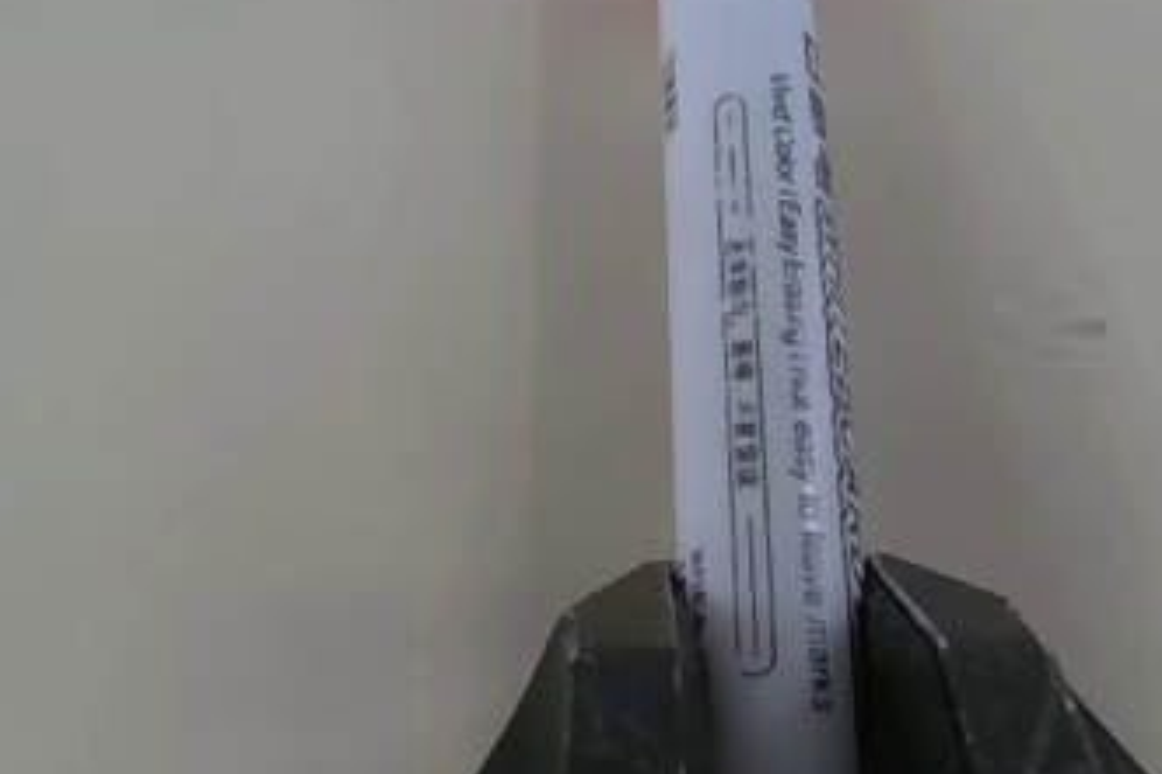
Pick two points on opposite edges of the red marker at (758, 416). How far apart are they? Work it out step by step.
Physical span ≈ 1.2 cm
Edge pixels: (674, 423), (848, 410)
Apparent span = √((848 − 674)² + (423 − 410)²) = 174 px
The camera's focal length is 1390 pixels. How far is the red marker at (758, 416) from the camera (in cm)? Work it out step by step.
Distance = focal length × physical span / apparent span = 1390 × 1.2 / 174 = 9.6 cm
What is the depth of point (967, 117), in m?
0.124
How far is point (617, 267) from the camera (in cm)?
11.8
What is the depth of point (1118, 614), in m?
0.105
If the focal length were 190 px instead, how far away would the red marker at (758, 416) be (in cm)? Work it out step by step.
Distance = focal length × physical span / apparent span = 190 × 1.2 / 174 = 1.3 cm
